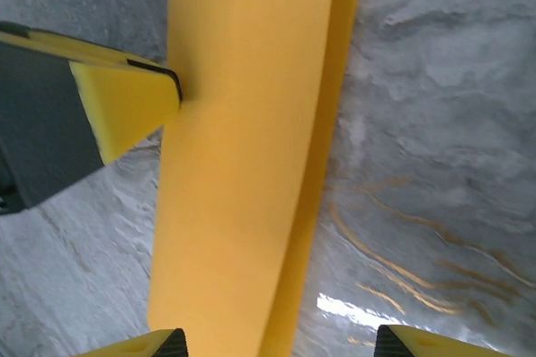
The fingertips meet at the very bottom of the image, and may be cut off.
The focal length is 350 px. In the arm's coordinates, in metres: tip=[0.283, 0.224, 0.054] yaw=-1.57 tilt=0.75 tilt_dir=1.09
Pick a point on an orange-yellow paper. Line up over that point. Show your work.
Orange-yellow paper: pixel (246, 142)
Spot straight below the gripper: (354, 297)
Error right in the picture ≈ -0.045 m
Error up in the picture ≈ 0.057 m
Picture right, in the arm's axes = (cos(yaw), sin(yaw)) = (cos(-1.57), sin(-1.57)) = (0.001, -1.000)
Picture up, in the arm's axes = (-sin(yaw), cos(yaw)) = (1.000, 0.001)
Move = error right · picture right + error up · picture up = -0.045 · (0.001, -1.000) + 0.057 · (1.000, 0.001) = (0.057, 0.045) m
Goal = tip + move = (0.283, 0.224) + (0.057, 0.045) = (0.340, 0.269) m
Length of the move = √(0.057² + 0.045²) = 0.073 m
Lined up before moving (within 0.02 m)? 0.073 ≥ 0.02, so no
